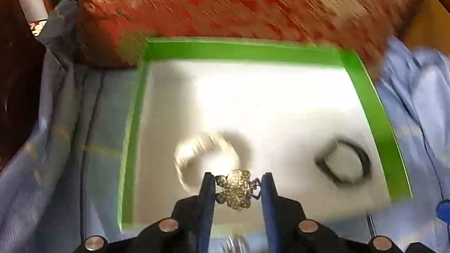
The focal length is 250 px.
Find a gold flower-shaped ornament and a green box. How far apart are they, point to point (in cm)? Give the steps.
Gold flower-shaped ornament: at (235, 188), depth ≈ 12.2 cm
Green box: at (129, 143), depth ≈ 19.5 cm
Offset across the image ≈ 9.1 cm
Depth offset = 19.5 − 12.2 = 7.3 cm
Distance = √(offset across the image² + depth offset²) = √(9.1² + 7.3²) = 11.7 cm
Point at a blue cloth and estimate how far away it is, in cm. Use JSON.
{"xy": [433, 119], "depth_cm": 31.3}
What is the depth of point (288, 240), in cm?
7.5
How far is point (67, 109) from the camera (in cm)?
22.8
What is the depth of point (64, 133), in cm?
20.8
